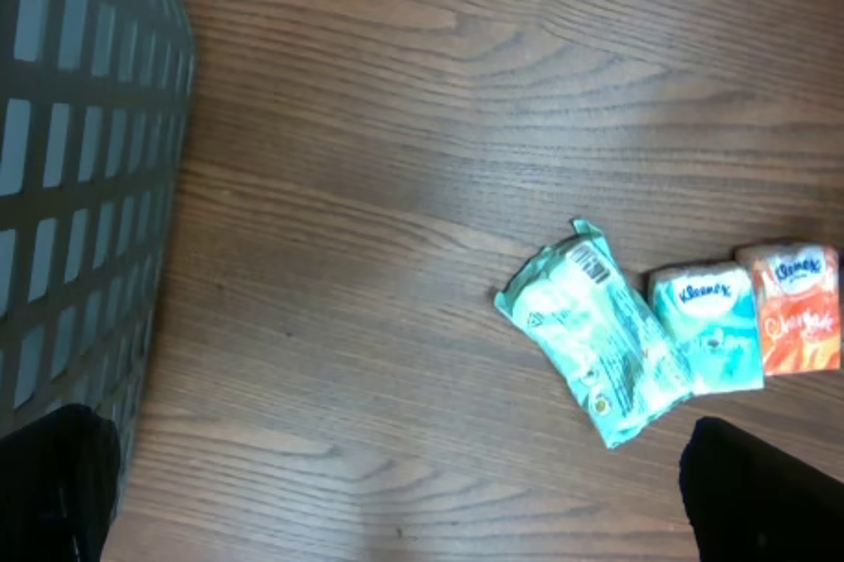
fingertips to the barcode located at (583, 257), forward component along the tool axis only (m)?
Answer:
0.242 m from the fingertips.
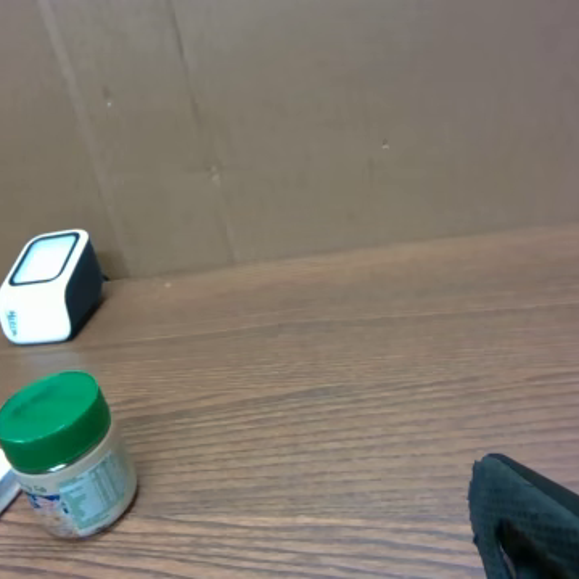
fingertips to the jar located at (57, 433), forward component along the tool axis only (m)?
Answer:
0.158 m from the fingertips.
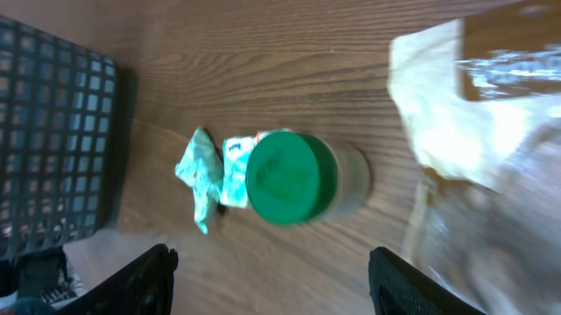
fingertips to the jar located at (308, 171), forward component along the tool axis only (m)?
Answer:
0.089 m from the fingertips.
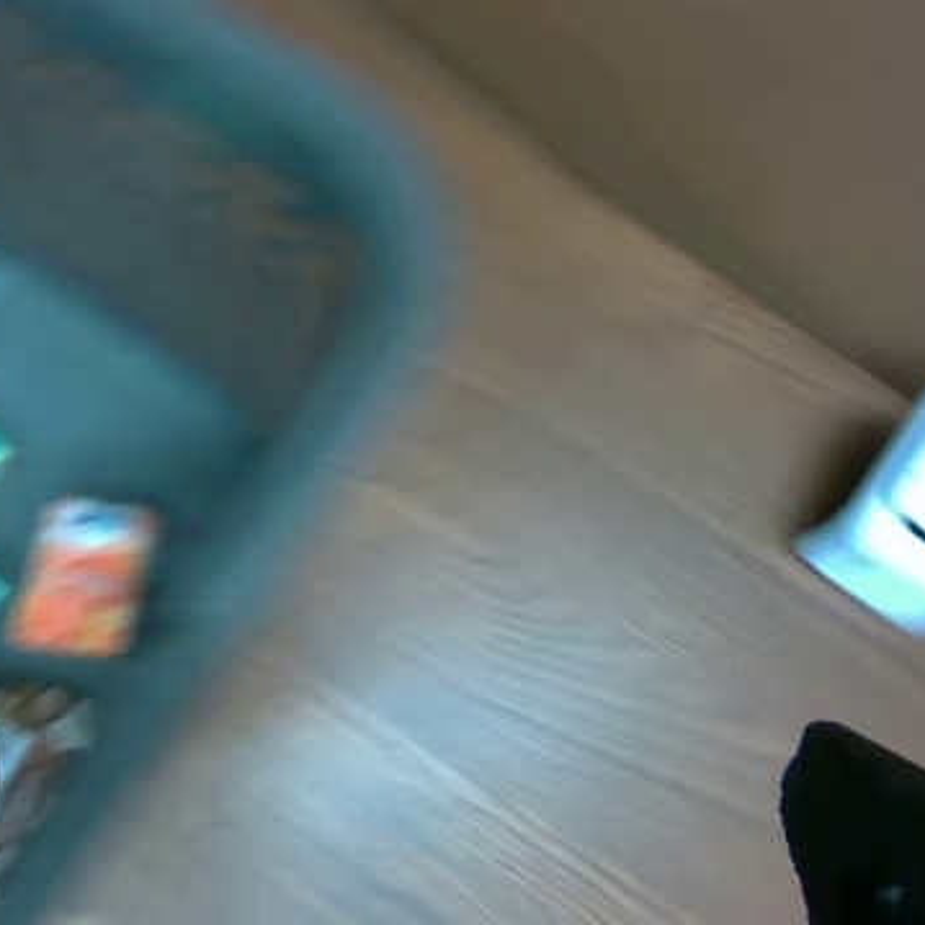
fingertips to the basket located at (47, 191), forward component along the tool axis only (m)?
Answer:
0.324 m from the fingertips.
